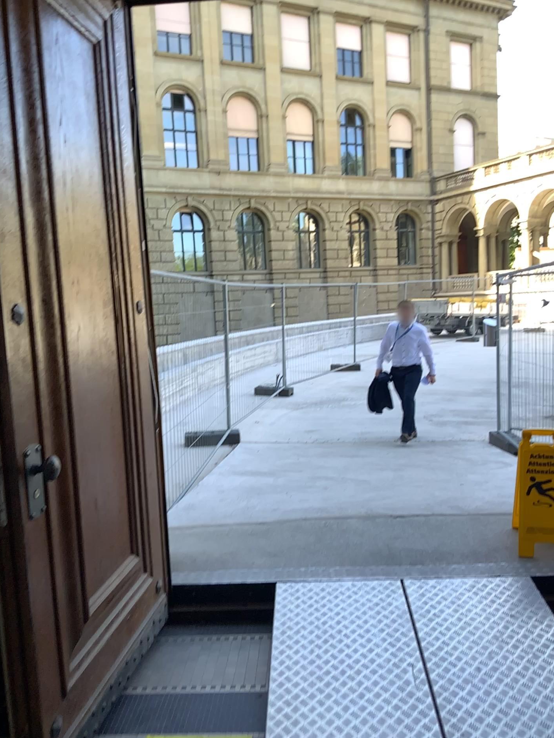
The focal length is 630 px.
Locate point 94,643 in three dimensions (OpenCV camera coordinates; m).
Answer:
(-0.64, 0.97, 2.22)

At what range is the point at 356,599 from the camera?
2877 millimetres

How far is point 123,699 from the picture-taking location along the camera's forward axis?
247 centimetres

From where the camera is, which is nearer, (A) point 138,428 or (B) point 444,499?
(A) point 138,428

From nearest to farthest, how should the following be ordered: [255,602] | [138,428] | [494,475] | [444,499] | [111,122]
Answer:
1. [111,122]
2. [138,428]
3. [255,602]
4. [444,499]
5. [494,475]

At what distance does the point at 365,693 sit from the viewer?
7.53 ft

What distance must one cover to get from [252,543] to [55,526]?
1.81 metres

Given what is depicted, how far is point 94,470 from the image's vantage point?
2.27m

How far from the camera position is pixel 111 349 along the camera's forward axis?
2.47m

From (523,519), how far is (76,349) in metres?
2.30

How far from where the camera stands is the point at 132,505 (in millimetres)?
2699

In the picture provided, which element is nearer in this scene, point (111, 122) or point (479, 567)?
point (111, 122)

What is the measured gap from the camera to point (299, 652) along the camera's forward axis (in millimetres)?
2540

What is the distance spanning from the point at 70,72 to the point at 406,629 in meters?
2.51

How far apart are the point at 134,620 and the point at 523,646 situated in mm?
1567

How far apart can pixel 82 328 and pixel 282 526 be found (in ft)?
6.98

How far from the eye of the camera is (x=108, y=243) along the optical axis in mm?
2445

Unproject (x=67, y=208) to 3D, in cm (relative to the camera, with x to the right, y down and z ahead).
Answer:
(-71, -54, 212)

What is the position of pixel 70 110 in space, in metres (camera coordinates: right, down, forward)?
(-0.72, -0.89, 2.16)

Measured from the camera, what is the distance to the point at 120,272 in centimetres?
258

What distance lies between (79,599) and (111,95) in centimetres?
188

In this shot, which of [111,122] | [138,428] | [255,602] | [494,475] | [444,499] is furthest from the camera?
[494,475]

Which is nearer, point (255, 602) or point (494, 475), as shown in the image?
point (255, 602)
